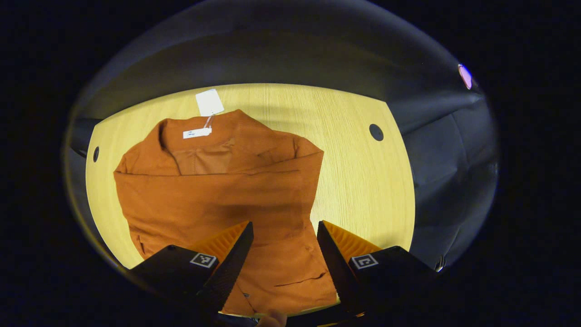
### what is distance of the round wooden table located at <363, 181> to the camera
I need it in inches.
~11.5 in.

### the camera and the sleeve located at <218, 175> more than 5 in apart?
Yes.

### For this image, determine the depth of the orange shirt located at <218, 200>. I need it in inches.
~8.3 in.

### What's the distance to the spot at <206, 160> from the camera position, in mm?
~228 mm.

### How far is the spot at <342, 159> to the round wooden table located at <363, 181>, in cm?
~7.6 cm.

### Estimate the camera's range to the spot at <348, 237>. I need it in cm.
~10.5 cm.

